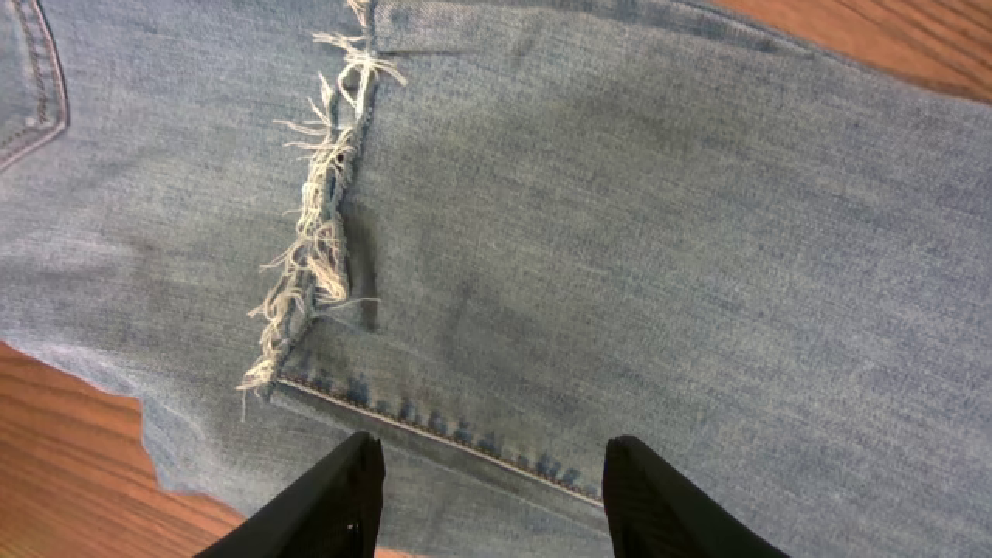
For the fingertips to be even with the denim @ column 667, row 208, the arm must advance eleven centimetres.
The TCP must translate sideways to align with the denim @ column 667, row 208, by seven centimetres right.
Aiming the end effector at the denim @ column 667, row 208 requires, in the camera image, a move up.
